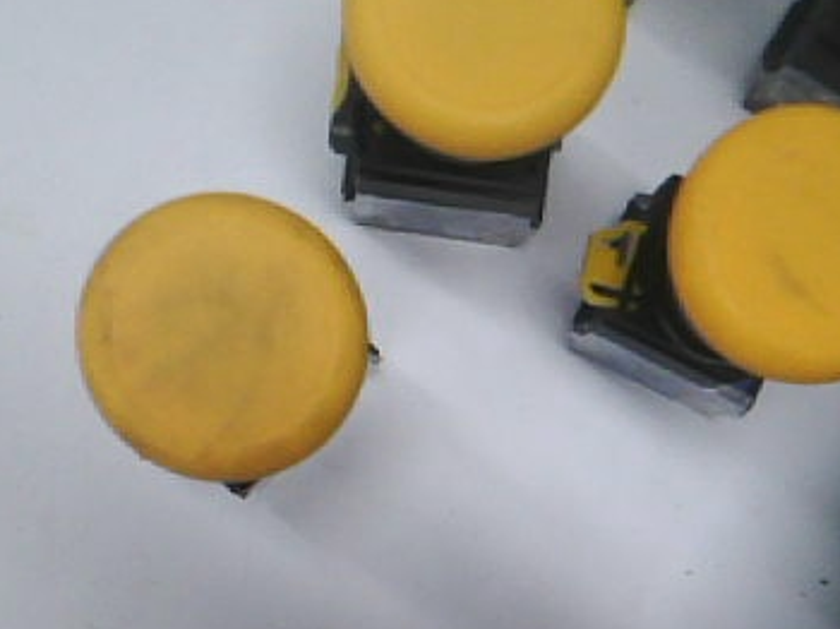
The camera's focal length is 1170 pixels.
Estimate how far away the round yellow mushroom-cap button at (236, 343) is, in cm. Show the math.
Physical span ≈ 3.8 cm
Edge pixels: (92, 271), (354, 402)
Span in the image = √((354 - 92)² + (402 - 271)²) = 293 px
Distance = focal length × physical span / span in the image = 1170 × 3.8 / 293 = 15.2 cm
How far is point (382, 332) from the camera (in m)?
0.230
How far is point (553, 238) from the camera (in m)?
0.233
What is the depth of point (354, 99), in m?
0.191
